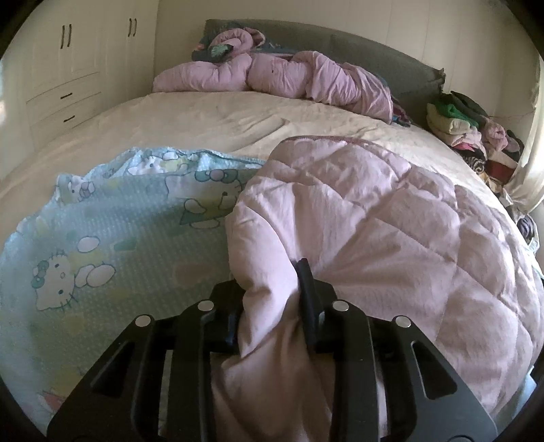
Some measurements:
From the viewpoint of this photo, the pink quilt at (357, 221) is 5.0 in away.
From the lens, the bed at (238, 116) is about 22.8 in away.
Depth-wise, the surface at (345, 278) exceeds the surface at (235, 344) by 1.5 in.
